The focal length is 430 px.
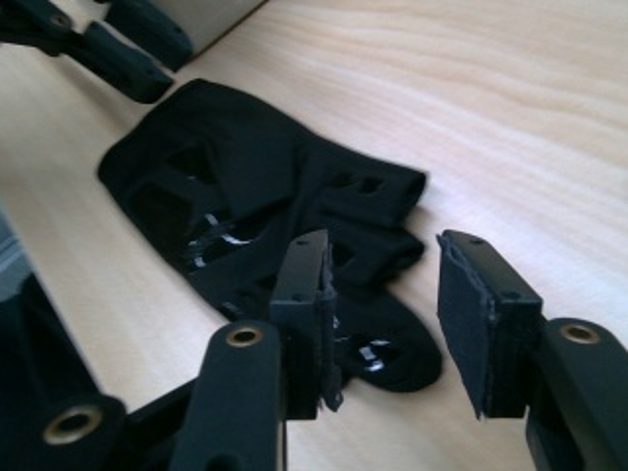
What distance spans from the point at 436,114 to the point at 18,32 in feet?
0.611

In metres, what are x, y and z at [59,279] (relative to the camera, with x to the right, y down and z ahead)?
(-0.135, 0.024, 0.239)

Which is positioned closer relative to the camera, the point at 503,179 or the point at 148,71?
the point at 503,179

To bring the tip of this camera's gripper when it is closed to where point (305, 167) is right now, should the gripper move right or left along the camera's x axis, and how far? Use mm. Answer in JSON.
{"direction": "left", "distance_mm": 22}

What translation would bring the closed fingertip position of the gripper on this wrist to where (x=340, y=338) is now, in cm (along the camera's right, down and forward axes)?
(-0.8, 3.1, 4.2)

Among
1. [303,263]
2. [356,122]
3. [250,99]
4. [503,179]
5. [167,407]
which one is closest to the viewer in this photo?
[167,407]

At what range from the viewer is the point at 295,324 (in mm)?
73

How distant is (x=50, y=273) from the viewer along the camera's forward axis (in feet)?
0.801

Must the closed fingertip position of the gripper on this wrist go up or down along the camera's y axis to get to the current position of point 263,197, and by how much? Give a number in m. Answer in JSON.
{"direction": "up", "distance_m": 0.024}

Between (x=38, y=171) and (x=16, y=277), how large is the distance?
1.115 meters

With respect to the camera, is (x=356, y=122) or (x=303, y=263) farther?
(x=356, y=122)

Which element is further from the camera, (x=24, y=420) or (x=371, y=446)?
(x=24, y=420)

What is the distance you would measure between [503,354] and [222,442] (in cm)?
4.7

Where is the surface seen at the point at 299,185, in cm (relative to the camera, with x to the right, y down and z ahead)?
(-0.6, -2.3, 19.8)

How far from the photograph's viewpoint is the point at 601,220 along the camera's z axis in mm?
158

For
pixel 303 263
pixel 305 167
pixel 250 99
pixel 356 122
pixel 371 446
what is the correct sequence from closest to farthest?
1. pixel 303 263
2. pixel 371 446
3. pixel 305 167
4. pixel 356 122
5. pixel 250 99

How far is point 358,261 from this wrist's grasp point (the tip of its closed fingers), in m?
0.052

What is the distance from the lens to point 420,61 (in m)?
0.234

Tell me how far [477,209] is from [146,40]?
7.21 inches

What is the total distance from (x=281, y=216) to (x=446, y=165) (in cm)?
7.9

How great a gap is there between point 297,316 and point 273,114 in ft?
0.591

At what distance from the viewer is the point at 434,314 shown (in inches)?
6.35

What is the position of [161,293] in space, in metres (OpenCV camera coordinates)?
(-0.072, 0.028, 0.210)

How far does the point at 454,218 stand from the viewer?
0.179 metres

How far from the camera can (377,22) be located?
26.4 centimetres

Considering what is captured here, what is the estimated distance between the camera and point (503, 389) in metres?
0.071

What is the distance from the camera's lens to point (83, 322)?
8.58 inches
